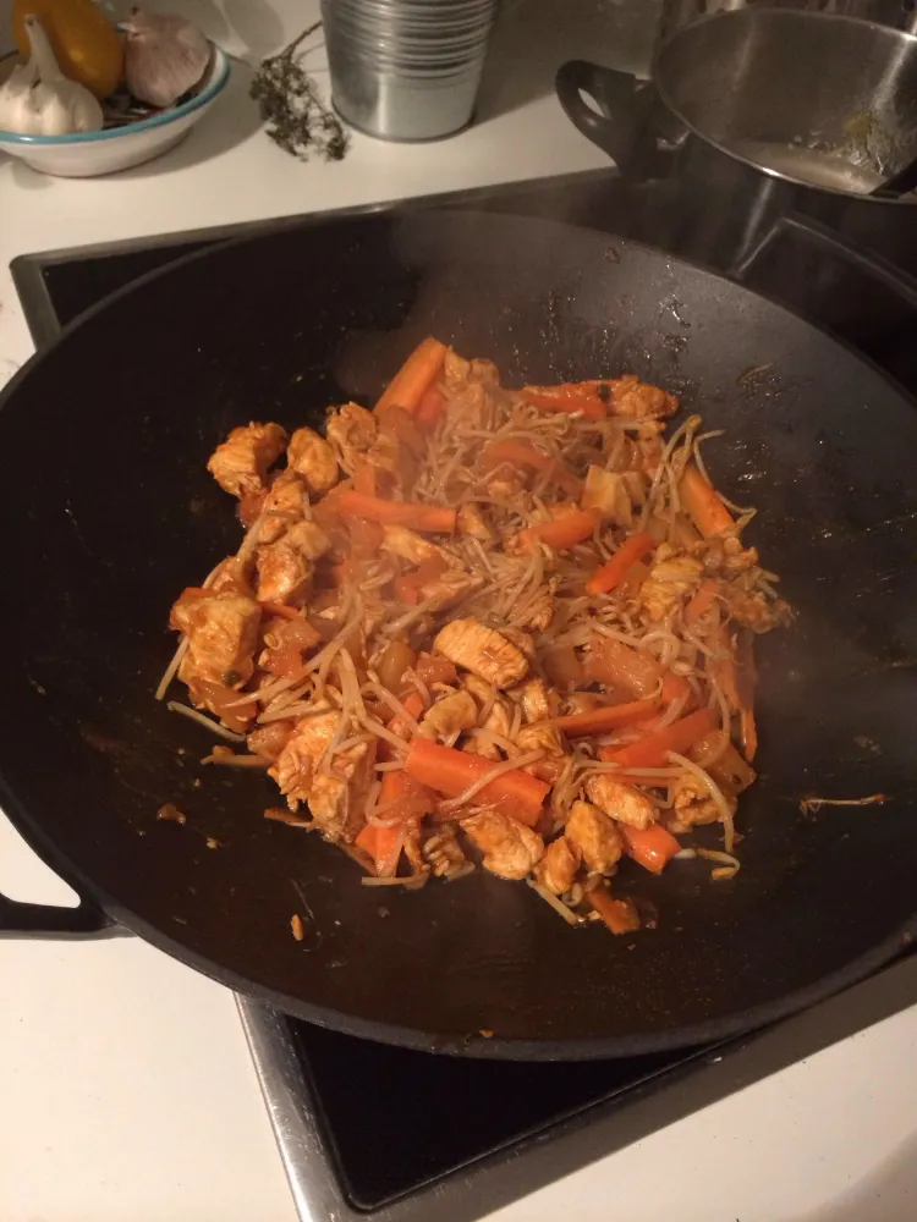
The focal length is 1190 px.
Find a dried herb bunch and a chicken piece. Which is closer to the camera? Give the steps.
Dried herb bunch: pixel (297, 106), depth ~ 66.2 cm
Chicken piece: pixel (330, 785), depth ~ 43.7 cm
Compare the depths: 43.7 < 66.2
Closer: chicken piece
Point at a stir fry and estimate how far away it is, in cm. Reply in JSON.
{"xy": [484, 632], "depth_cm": 47.2}
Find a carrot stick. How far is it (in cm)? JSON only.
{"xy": [470, 771], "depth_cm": 44.6}
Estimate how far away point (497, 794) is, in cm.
44.9
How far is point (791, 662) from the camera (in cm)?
50.0
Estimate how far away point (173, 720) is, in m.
0.449
